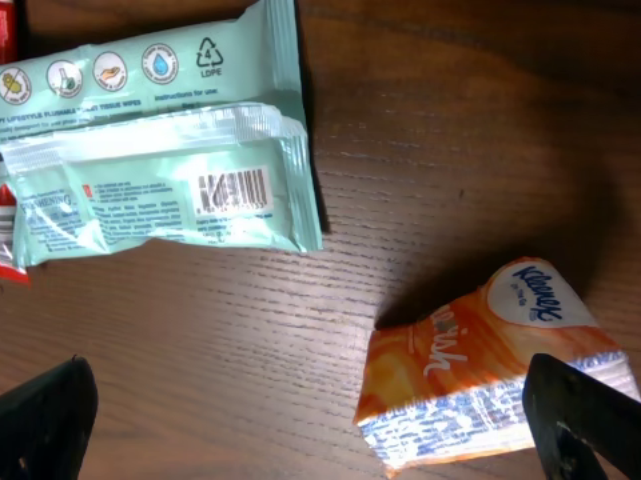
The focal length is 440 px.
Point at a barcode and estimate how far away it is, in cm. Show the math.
Pixel: (230, 192)
Endpoints: (194, 197), (270, 188)
Size in pixels = √((270 - 194)² + (197 - 188)²) = 77 px
Actual size ≈ 2.8 cm
Distance = focal length · actual size / size in pixels = 440 · 2.8 / 77 = 16.0 cm
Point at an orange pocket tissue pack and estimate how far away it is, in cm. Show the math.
Pixel: (441, 415)
Endpoints: (357, 425), (595, 322)
Size in pixels = √((595 - 357)² + (425 - 322)²) = 259 px
Actual size ≈ 7.0 cm
Distance = focal length · actual size / size in pixels = 440 · 7.0 / 259 = 11.9 cm
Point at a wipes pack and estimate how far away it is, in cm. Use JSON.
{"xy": [194, 175], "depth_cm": 15.3}
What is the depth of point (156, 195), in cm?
15.7
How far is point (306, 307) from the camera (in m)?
0.18
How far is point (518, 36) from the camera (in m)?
0.13
